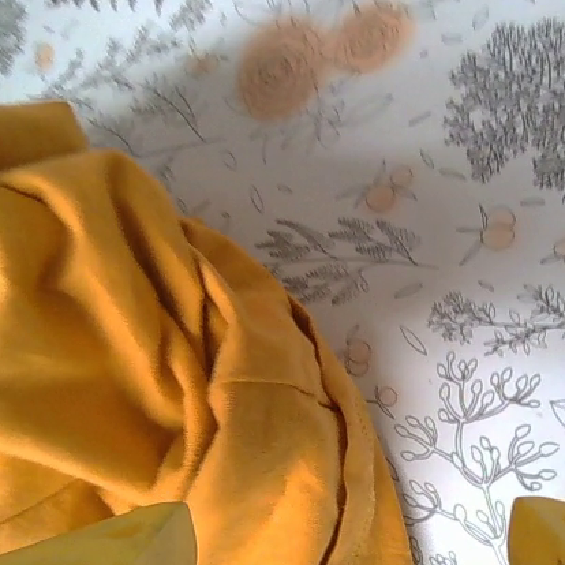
In this image, how far are the gripper's fingertips from the orange cloth seen at x=105, y=362?
[A] 0.8 centimetres
[B] 7.6 centimetres
[C] 3.6 centimetres
[D] 1.7 centimetres
Answer:
B
